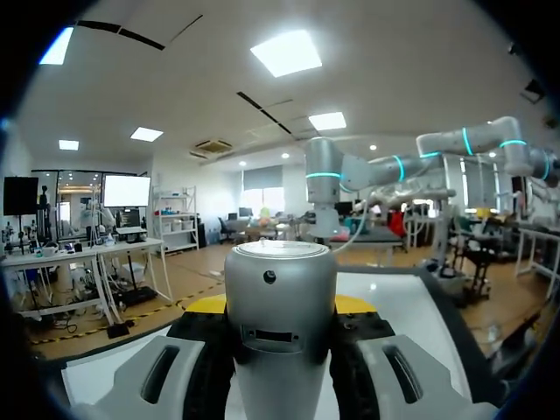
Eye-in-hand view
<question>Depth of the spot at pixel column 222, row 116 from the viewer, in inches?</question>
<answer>roughly 105.8 inches</answer>
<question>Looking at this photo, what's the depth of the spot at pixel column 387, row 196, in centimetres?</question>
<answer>roughly 150.3 centimetres</answer>
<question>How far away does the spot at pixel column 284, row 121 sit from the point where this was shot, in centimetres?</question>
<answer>roughly 307.9 centimetres</answer>
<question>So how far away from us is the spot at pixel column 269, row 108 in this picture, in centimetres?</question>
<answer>roughly 257.5 centimetres</answer>
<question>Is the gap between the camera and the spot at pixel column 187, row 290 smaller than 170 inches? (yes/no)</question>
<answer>yes</answer>
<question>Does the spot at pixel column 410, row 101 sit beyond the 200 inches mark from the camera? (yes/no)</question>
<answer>no</answer>
